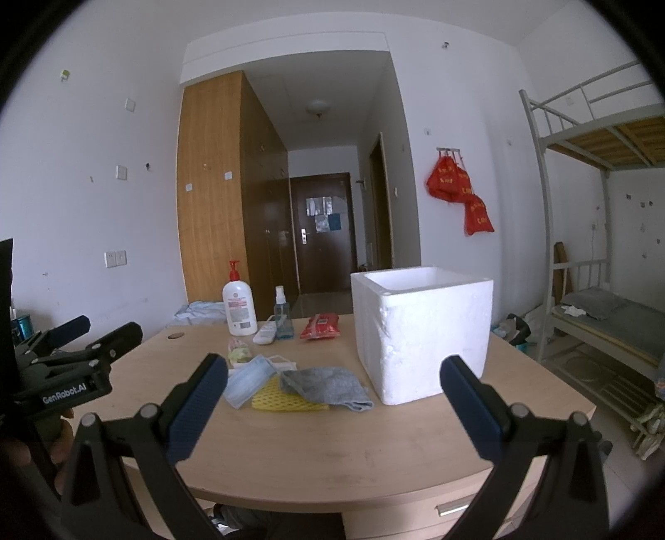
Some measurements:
Input: Which is the far one, the surface at column 362, row 147 or the surface at column 384, row 138?
Output: the surface at column 362, row 147
Input: Quick check: how far is the surface at column 366, row 265 from the surface at column 409, row 158?
Output: approx. 8.4 ft
Input: Find the depth of the surface at column 366, row 265.
Output: approx. 13.6 ft
